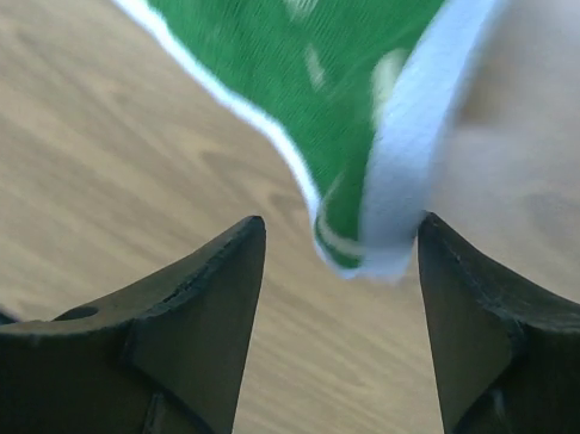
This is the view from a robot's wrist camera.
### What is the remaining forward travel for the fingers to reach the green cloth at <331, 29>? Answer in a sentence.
The remaining forward travel before the fingers are even with the green cloth at <331, 29> is 0.063 m.

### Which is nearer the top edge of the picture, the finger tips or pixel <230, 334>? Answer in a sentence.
The finger tips are closer to the top edge than pixel <230, 334>.

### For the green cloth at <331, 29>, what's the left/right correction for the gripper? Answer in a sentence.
Taken left-right from the claw, the green cloth at <331, 29> is located 0.004 m to the left.

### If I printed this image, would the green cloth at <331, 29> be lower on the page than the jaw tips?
No.

